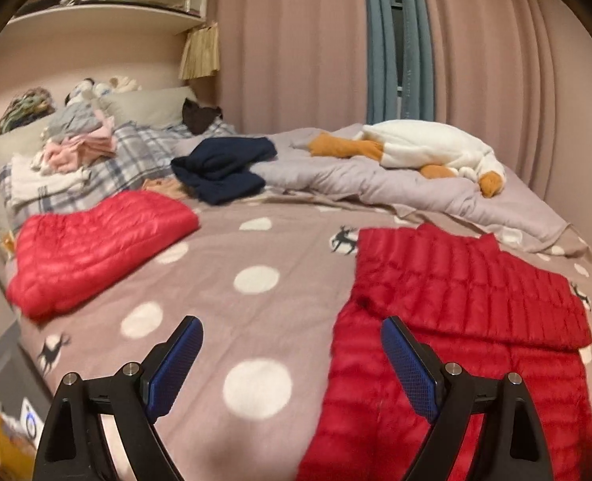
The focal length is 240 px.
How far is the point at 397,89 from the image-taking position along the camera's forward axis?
44.12 inches

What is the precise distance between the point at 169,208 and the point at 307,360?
0.420 meters

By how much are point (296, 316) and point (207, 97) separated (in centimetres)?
181.3

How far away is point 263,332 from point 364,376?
5.10 inches

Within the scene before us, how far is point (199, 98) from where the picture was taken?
1.533 meters

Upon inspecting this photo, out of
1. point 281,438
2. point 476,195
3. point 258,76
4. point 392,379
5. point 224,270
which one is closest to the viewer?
point 281,438

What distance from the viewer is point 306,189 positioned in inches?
27.26

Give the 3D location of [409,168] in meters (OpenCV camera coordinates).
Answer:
(0.375, -0.242, 0.729)

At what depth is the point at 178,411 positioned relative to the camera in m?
0.177

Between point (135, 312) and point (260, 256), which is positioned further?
point (260, 256)

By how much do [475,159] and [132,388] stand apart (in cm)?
96.2

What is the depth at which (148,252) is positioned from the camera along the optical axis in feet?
1.312

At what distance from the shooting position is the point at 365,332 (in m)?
0.248

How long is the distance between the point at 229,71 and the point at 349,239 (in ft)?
5.177

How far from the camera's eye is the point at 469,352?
19.9 cm

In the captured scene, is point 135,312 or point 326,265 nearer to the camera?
point 135,312

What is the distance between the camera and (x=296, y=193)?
2.260 ft

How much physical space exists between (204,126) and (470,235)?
4.303 ft

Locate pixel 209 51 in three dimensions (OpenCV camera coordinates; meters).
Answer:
(-0.563, -1.253, 1.179)

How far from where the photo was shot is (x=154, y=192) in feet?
1.697

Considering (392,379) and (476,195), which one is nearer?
(392,379)

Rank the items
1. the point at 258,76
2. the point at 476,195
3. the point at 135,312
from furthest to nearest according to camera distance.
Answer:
the point at 258,76 → the point at 476,195 → the point at 135,312

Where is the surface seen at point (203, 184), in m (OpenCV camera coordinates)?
(-0.264, -0.162, 0.659)
